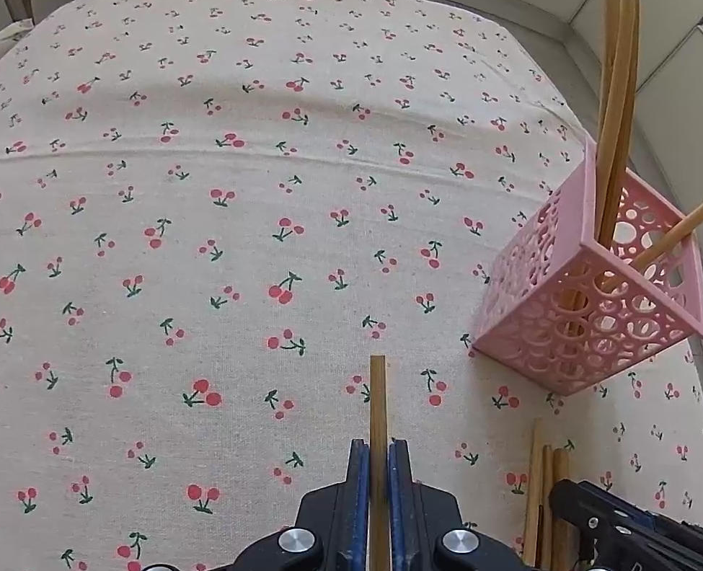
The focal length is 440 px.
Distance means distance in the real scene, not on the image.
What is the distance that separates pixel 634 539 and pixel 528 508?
3.03 inches

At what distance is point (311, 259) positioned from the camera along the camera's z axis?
231 mm

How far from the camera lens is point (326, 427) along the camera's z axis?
7.54 inches

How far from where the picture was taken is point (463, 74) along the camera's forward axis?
13.61 inches

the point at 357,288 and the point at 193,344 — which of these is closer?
the point at 193,344

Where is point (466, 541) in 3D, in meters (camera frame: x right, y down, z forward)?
(0.020, 0.045, 0.067)

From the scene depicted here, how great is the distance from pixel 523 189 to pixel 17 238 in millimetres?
327

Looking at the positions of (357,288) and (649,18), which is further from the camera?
(649,18)

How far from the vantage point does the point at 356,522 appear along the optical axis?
0.253 ft

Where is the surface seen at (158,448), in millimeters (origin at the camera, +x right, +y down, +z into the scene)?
(-84, 67, 169)

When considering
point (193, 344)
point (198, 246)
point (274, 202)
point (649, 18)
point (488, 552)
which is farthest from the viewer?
point (649, 18)

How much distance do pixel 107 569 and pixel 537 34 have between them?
56.79 inches

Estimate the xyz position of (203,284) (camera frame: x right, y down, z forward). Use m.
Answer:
(-0.072, -0.002, 0.210)

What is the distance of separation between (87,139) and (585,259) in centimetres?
28.1

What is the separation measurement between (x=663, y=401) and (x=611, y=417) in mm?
61

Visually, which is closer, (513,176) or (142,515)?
(142,515)

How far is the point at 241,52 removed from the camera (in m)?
0.29

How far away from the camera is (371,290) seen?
0.756 feet

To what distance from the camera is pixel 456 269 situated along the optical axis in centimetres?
25.1

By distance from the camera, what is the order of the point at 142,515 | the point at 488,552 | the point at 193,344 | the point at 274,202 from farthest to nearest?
the point at 274,202
the point at 193,344
the point at 142,515
the point at 488,552

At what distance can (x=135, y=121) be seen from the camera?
0.25 metres

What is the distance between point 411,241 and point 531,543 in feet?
0.58

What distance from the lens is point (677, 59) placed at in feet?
2.20
